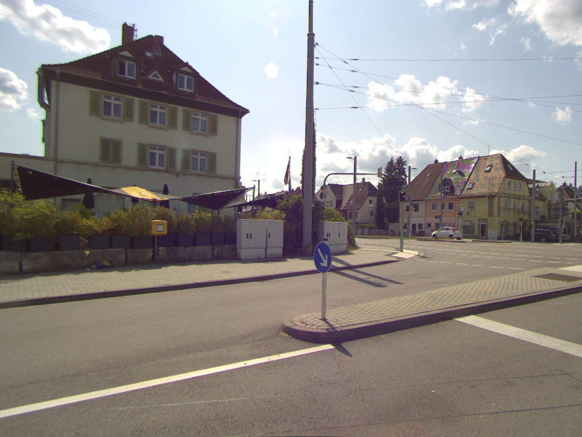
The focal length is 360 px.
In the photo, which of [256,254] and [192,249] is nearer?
[192,249]

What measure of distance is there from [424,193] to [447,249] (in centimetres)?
4410

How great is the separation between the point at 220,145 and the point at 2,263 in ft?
68.2

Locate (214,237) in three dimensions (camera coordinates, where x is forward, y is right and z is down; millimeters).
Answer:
(13766, -2915, 689)

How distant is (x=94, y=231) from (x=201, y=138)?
18596 mm

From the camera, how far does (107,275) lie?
937cm

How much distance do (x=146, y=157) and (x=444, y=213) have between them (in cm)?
4690

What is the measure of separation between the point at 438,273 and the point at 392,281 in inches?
80.1

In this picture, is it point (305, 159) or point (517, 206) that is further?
point (517, 206)

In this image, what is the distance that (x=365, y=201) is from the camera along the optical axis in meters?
76.3

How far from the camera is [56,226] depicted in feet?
35.8

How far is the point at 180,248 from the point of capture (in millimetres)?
12815

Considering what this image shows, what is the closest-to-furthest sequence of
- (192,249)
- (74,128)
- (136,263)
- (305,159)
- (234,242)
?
(136,263)
(192,249)
(234,242)
(305,159)
(74,128)

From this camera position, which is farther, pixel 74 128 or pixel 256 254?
pixel 74 128

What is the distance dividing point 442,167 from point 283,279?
59.7 m

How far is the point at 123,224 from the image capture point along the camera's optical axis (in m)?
11.7

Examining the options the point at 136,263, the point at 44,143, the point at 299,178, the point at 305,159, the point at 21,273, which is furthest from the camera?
the point at 44,143

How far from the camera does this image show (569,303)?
6376 mm

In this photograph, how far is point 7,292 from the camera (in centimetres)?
729

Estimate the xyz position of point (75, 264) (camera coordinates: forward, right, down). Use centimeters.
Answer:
(1084, -635, 131)

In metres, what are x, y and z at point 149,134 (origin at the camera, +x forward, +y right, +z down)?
(26.77, -10.34, -5.87)

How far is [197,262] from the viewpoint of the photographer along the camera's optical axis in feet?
39.8

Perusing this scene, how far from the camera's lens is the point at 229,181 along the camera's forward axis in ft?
98.1
